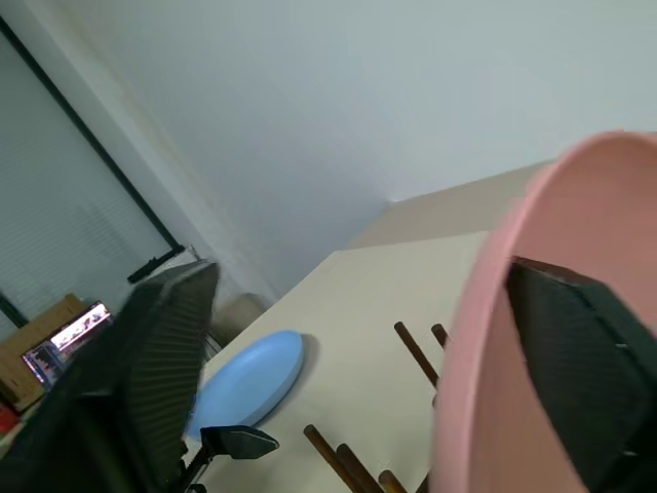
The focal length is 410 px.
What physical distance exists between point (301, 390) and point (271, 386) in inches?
2.15

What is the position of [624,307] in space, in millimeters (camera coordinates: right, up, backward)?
(52, -11, -70)

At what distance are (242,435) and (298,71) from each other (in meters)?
0.77

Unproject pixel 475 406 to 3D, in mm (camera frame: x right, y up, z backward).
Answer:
(30, -31, -78)

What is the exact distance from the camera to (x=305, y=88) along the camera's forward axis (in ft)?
2.90

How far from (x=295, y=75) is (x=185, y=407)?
897 mm

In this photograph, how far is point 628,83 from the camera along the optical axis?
0.49 metres

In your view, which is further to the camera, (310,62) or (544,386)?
(310,62)

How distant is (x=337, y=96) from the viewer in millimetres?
839

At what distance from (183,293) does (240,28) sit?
3.188 feet

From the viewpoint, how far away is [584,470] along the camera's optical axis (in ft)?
0.24

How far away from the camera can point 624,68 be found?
48.7cm

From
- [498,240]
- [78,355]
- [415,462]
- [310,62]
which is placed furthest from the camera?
[310,62]

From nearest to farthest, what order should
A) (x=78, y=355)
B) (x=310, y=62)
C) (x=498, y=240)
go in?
(x=78, y=355), (x=498, y=240), (x=310, y=62)

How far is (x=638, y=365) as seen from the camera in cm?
6.0

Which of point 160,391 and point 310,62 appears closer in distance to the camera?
point 160,391

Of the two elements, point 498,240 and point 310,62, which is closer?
point 498,240

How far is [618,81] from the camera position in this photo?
0.50 meters

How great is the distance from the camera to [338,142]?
0.92 m

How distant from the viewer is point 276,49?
0.87 metres

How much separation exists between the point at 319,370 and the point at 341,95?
1.867 ft

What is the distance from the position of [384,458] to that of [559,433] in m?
0.27

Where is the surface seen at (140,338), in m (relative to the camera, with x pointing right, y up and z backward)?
(-0.029, -0.014, -0.063)
